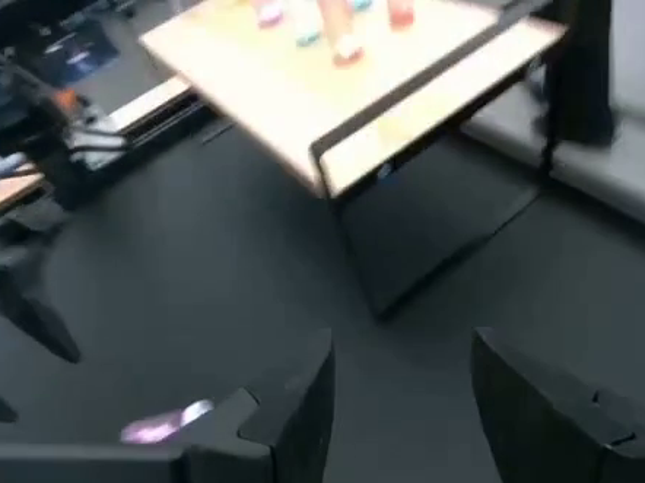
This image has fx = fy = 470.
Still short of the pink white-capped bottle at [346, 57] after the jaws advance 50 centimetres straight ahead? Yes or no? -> no
